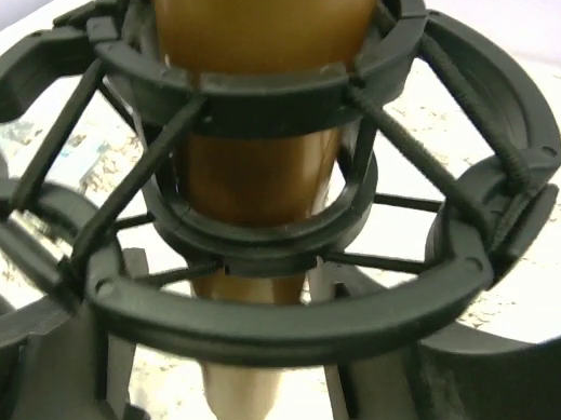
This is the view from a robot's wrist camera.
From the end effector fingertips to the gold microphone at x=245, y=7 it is 10 centimeters.
